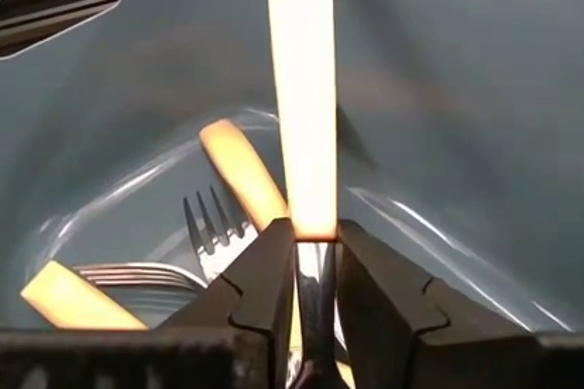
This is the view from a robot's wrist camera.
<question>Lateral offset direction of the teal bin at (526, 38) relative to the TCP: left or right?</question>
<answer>Confirmed: right.</answer>
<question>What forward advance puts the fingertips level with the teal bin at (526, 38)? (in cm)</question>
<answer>Approx. 4.1 centimeters.</answer>
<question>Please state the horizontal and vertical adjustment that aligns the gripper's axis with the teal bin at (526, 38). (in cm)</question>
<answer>Go 6.5 centimeters right and 4.2 centimeters up.</answer>
